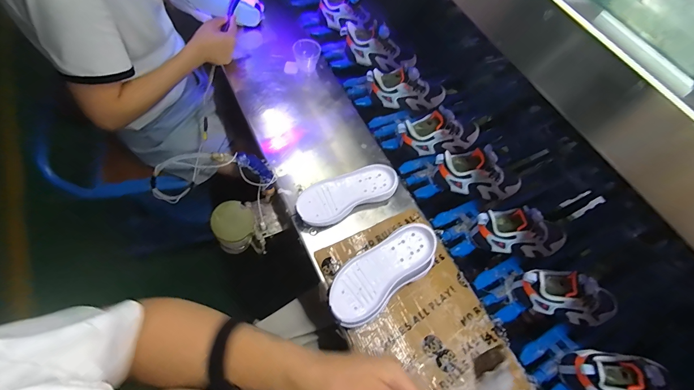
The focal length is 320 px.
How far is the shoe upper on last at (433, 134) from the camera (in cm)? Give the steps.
Opposite edges: (398, 135), (478, 126)
Actual span ≈ 17.6 cm
Span in pixels = √((478 − 398)² + (135 − 126)²) = 81 px
Depth = focal length × actual span / span in pixels = 320 × 17.6 / 81 = 69.5 cm
